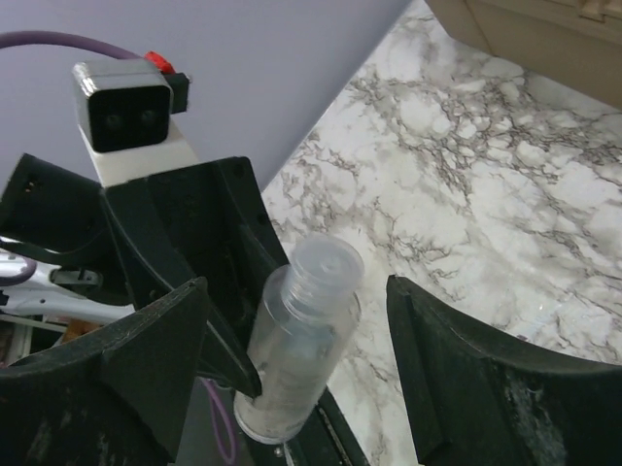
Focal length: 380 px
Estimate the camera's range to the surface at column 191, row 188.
219 mm
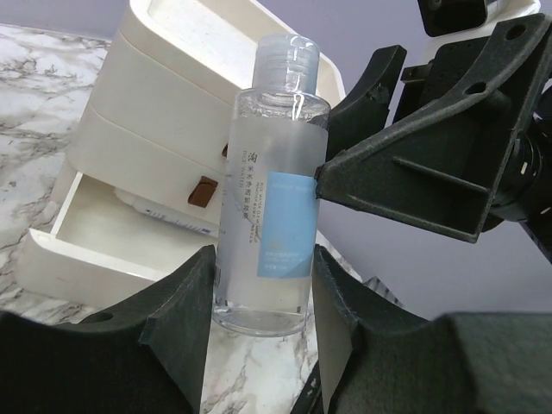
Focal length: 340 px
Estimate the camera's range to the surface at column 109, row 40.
688 mm
